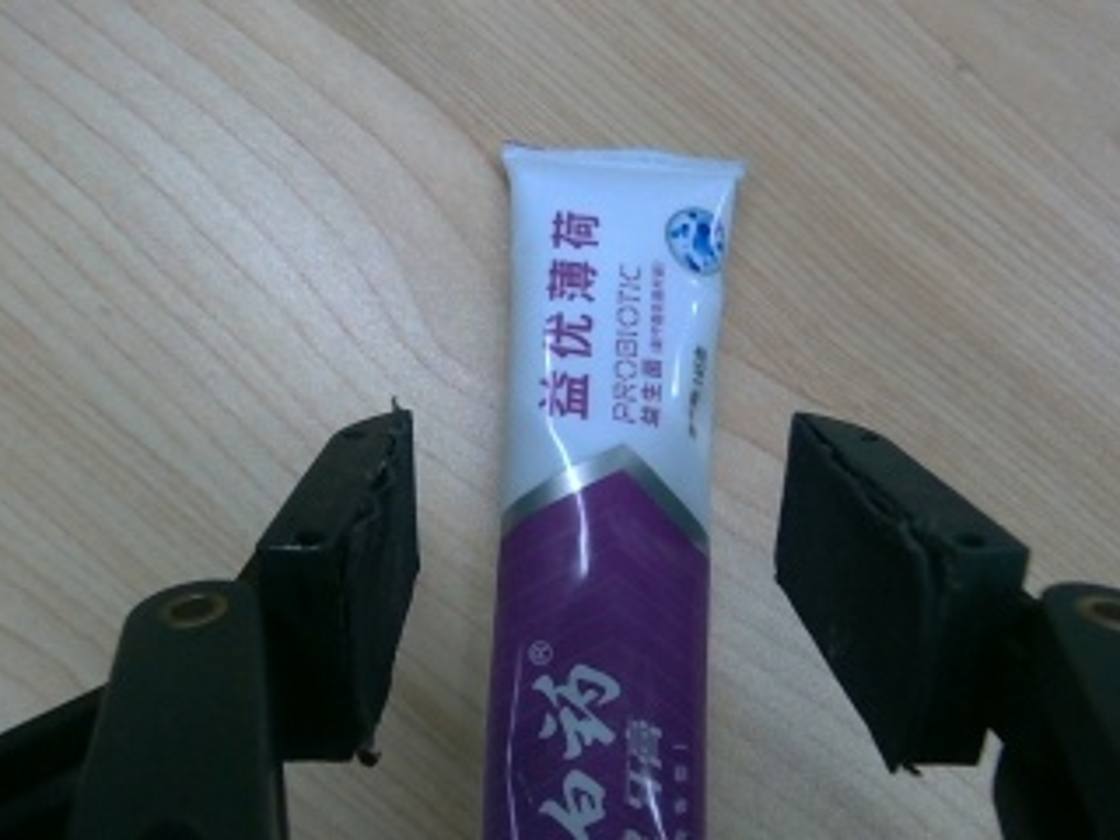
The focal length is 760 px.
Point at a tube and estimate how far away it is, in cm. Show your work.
Location: (621, 215)
Endpoints: (501, 491), (707, 498)
Size in the image = √((707 - 501)² + (498 - 491)²) = 206 px
Real size ≈ 3.4 cm
Distance = focal length · real size / size in the image = 760 · 3.4 / 206 = 12.5 cm
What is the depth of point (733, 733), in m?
0.131
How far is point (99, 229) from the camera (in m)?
0.143
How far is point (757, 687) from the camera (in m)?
0.133
